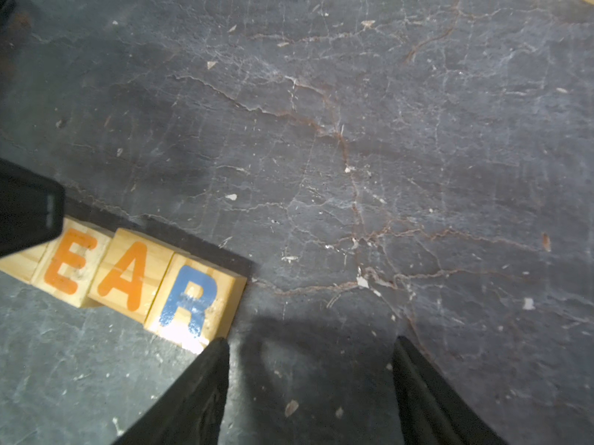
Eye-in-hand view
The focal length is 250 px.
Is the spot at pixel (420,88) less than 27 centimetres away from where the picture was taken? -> yep
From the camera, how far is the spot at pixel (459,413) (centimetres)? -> 6.0 centimetres
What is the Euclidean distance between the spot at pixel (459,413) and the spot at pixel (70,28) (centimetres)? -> 27.0 centimetres
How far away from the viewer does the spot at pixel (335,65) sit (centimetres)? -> 12.9 centimetres
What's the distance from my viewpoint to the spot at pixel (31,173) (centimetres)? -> 6.9 centimetres
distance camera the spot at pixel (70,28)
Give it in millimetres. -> 167 millimetres
